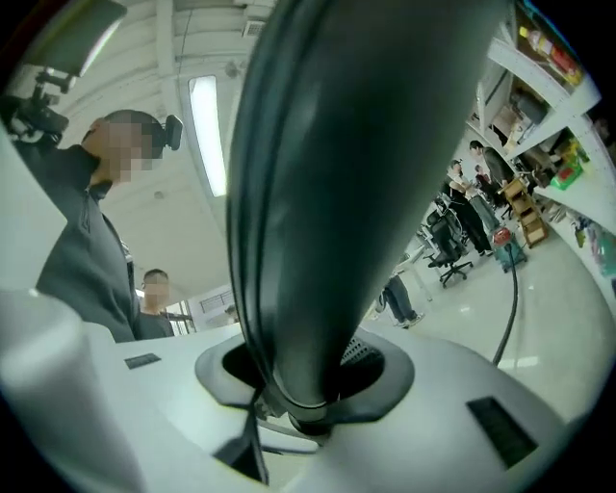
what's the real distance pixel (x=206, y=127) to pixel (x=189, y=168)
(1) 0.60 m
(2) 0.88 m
1
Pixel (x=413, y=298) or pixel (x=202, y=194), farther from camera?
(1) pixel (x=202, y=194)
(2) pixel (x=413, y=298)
2
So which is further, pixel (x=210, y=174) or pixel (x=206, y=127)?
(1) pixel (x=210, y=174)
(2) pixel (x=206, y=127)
1
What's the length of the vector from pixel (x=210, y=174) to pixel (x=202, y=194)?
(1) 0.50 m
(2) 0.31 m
1
